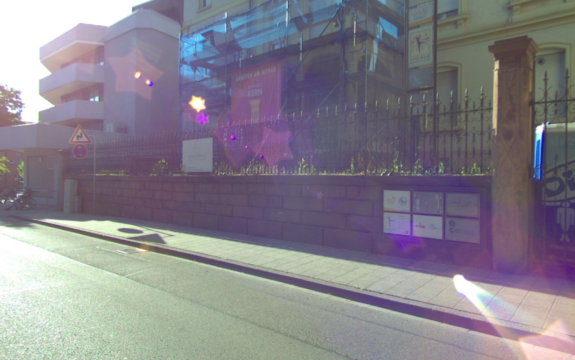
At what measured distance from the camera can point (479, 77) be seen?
463 inches

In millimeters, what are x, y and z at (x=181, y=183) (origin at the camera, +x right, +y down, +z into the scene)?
(-3277, 101, 11850)

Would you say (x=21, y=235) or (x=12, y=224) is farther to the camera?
(x=12, y=224)

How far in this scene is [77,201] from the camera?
16.8 m

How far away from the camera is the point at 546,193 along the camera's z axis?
6.00 m

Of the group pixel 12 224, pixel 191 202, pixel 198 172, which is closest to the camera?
pixel 191 202

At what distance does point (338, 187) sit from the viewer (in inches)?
313

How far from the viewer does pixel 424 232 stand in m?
6.63

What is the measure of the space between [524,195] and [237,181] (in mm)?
6522

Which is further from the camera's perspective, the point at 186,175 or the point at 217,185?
the point at 186,175

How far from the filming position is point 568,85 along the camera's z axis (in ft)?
17.8

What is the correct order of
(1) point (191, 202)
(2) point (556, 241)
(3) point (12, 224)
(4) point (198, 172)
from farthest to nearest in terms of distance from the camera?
(3) point (12, 224) > (4) point (198, 172) > (1) point (191, 202) > (2) point (556, 241)

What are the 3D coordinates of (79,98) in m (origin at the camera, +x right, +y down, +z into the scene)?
(-17.61, -6.65, 32.46)

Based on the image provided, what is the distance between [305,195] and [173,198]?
5.44 metres

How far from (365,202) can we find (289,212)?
200 centimetres

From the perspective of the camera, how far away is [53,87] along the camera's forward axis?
31741mm

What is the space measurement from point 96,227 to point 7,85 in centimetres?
2735

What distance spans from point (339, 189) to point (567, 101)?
403cm

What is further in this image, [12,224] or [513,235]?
[12,224]

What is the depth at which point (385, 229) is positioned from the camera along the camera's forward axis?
7.18m

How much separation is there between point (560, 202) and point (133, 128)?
84.3 ft

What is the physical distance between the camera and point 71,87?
3146 centimetres

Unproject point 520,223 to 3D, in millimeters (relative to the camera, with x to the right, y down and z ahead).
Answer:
(3444, 625, 5668)
